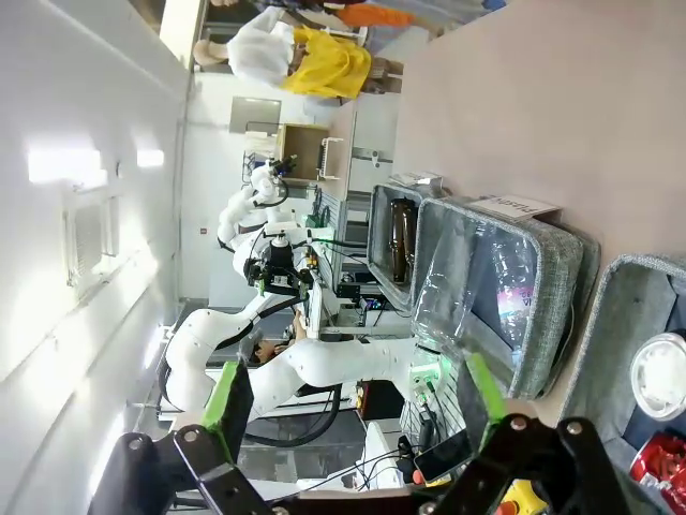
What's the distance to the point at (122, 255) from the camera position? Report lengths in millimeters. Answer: The point at (122, 255) appears at a camera distance of 3291 millimeters.
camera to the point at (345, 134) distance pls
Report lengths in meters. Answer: In camera coordinates, the point at (345, 134) has a depth of 2.190 meters.
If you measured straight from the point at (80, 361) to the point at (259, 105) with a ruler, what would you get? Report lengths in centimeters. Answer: The distance from the point at (80, 361) to the point at (259, 105) is 409.9 centimeters.
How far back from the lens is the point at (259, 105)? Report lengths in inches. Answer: The point at (259, 105) lies at roughly 200.8 inches from the camera.
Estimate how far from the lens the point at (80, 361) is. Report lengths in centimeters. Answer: In camera coordinates, the point at (80, 361) has a depth of 238.9 centimeters.
